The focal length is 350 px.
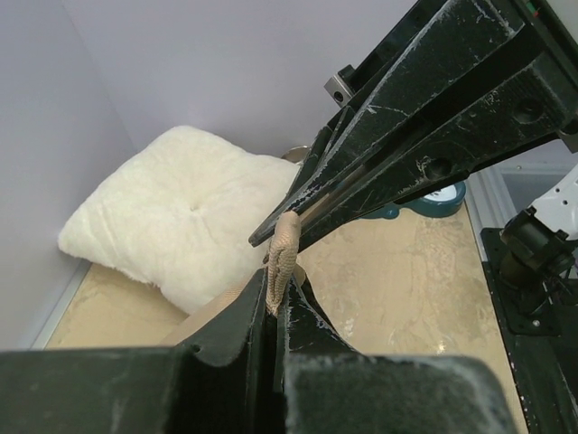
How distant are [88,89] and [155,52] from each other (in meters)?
0.153

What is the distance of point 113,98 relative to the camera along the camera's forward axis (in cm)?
74.8

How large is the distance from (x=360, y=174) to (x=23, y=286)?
0.626 m

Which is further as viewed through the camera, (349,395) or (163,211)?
(163,211)

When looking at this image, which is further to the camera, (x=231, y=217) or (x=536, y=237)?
(x=231, y=217)

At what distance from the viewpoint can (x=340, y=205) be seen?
140mm

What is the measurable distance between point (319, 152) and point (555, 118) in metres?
0.100

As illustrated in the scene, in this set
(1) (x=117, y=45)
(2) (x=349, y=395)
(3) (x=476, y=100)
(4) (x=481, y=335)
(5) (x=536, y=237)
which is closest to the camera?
(2) (x=349, y=395)

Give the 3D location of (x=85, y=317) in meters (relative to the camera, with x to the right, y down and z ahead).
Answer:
(-0.349, 0.163, 0.581)

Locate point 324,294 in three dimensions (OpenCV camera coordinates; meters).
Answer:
(0.050, 0.124, 0.587)

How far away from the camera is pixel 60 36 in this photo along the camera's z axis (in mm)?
609

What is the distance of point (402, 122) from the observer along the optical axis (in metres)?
0.124

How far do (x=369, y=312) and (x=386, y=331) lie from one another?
0.038m

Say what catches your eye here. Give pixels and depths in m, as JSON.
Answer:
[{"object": "tent", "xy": [282, 258], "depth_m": 0.102}]

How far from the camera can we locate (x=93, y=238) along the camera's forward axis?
22.86 inches

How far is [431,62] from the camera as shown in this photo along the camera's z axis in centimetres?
11.1

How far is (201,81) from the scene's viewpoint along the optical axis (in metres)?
0.701

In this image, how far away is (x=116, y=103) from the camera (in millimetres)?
757
